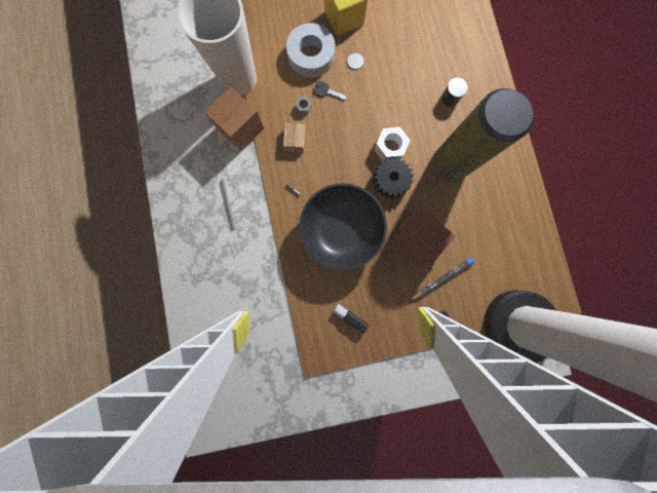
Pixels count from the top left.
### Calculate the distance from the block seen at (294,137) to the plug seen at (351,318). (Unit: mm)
around 249 millimeters

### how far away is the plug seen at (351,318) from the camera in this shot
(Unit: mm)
around 380 millimeters

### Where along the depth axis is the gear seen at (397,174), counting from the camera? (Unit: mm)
around 396 millimeters

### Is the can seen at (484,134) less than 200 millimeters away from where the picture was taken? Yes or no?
no

